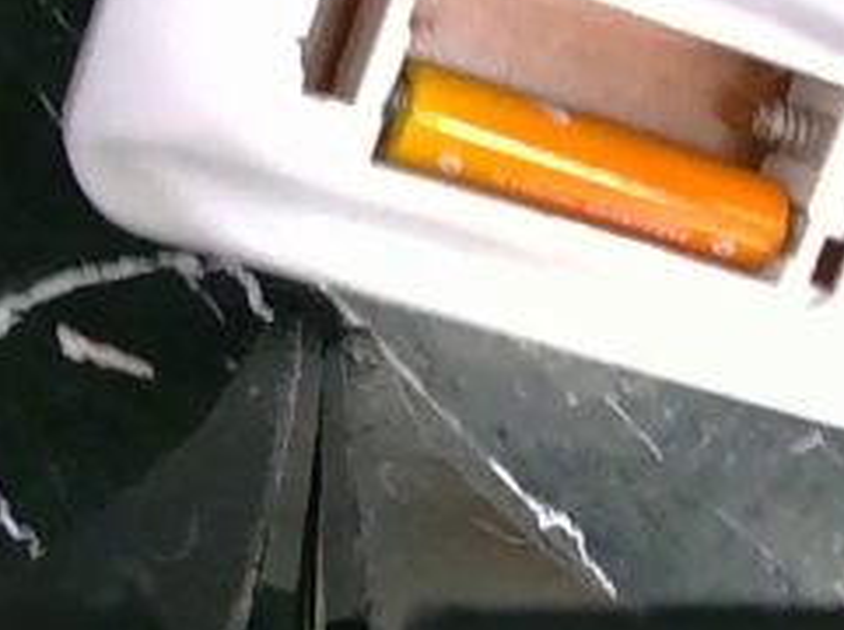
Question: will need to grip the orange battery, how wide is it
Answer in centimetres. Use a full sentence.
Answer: The physical width of the orange battery comes out to 1.0cm.

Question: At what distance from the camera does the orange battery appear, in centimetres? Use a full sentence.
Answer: The image puts the orange battery at a depth of 13.0cm.

